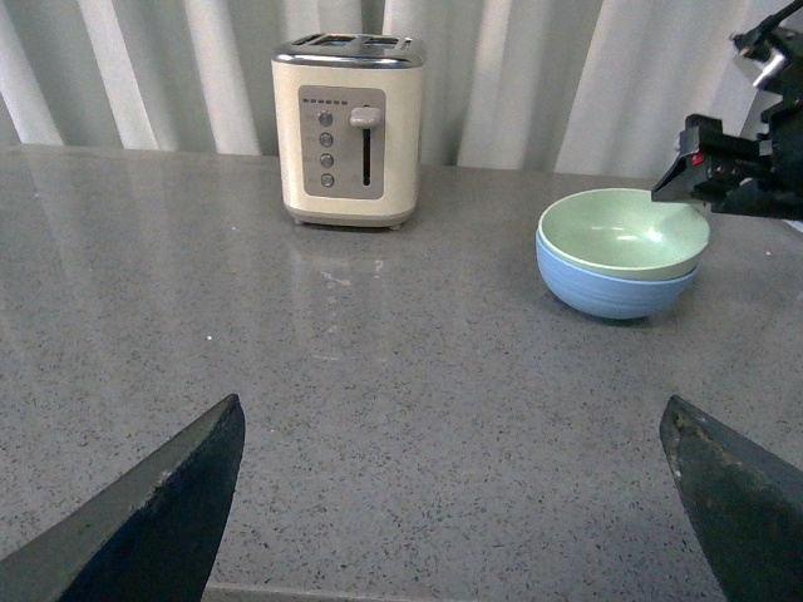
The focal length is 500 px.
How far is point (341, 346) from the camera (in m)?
0.383
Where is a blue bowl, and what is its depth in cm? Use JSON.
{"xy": [600, 295], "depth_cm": 38.7}
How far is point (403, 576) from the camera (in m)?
0.234
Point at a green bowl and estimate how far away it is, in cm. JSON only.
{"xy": [615, 232], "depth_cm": 47.7}
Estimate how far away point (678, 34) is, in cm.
68.4
